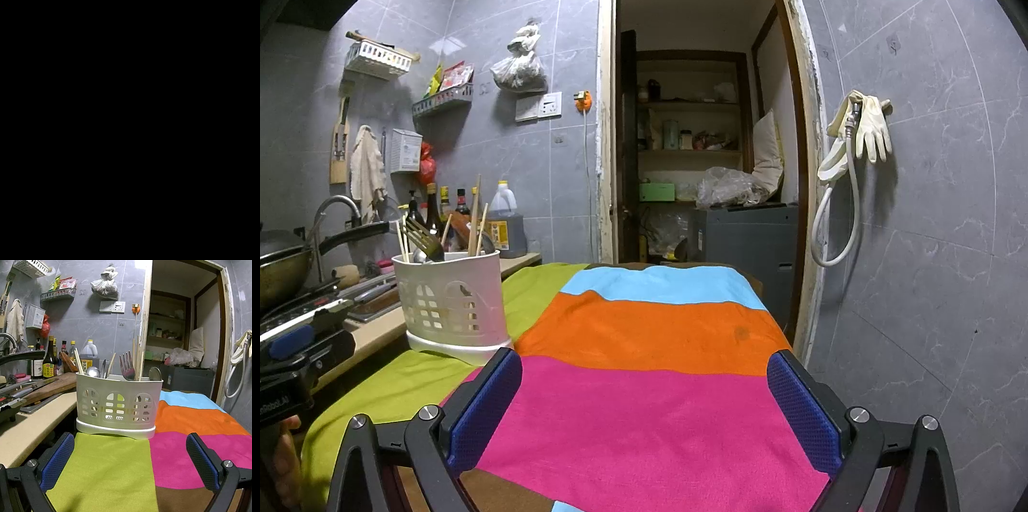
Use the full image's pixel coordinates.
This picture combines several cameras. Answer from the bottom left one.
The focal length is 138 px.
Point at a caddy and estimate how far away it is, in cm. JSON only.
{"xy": [118, 409], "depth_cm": 27.3}
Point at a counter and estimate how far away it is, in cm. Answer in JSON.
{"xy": [15, 436], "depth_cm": 20.6}
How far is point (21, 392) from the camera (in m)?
0.41
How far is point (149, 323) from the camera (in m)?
2.00
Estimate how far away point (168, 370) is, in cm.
141.3
